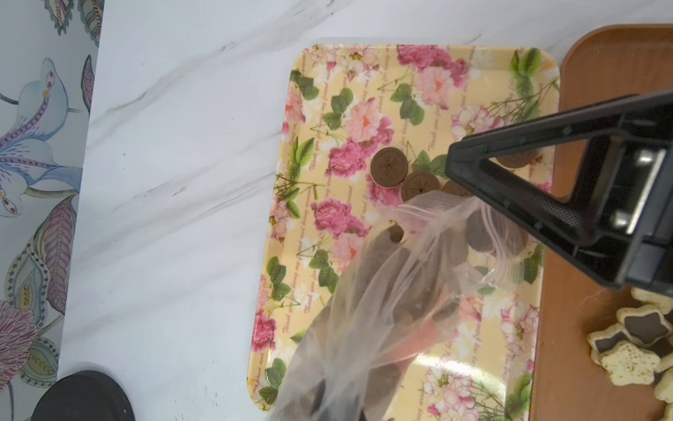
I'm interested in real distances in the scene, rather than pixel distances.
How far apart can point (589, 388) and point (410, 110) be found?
0.769 feet

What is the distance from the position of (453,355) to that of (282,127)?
0.23 meters

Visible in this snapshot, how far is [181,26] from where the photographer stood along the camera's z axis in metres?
0.33

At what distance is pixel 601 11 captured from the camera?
0.24 meters

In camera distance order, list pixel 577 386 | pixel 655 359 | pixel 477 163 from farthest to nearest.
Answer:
pixel 577 386 > pixel 655 359 > pixel 477 163

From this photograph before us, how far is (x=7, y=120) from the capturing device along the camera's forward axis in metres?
0.33

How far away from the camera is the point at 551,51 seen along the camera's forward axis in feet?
0.81

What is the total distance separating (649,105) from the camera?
0.10 m

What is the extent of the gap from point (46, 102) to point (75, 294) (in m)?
0.21

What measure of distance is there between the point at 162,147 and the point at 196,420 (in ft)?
0.81

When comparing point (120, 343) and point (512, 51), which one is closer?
point (512, 51)

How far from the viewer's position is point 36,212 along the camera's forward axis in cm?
35.5

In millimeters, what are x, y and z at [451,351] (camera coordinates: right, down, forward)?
(89, 103, 234)

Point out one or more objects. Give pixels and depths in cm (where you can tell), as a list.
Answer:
- floral tray [332,76]: 28.1 cm
- ziploc bag [378,298]

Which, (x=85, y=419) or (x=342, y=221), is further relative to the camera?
(x=85, y=419)

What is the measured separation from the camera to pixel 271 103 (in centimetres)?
29.4

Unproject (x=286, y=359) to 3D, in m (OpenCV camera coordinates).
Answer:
(-0.043, 0.121, 0.261)

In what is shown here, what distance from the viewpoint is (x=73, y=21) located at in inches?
15.02
